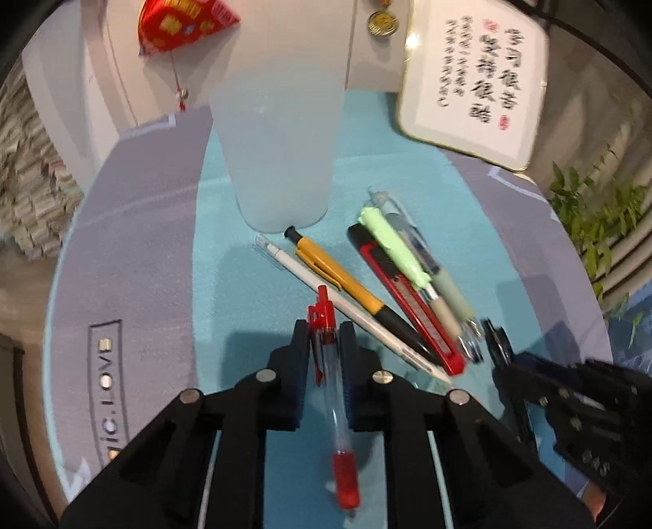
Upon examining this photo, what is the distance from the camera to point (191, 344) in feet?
0.429

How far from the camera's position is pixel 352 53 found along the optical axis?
0.394m

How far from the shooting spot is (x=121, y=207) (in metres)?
0.178

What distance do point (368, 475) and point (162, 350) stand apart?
0.472ft

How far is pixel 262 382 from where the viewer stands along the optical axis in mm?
75

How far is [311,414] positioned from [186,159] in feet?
0.832

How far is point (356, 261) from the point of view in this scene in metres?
0.167

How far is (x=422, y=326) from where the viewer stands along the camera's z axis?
14.1cm

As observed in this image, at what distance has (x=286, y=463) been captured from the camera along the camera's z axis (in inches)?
4.03

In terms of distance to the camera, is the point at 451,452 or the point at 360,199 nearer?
the point at 451,452

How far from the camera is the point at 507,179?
235 mm

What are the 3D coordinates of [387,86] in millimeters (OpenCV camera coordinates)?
(145, -435, 478)

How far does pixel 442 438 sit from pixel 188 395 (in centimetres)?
8.5

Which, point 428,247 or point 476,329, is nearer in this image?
point 476,329

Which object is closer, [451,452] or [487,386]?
[451,452]

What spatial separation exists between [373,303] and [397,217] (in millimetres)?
68

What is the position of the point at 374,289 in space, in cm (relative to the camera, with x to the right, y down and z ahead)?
(3.0, 1.5, 15.7)
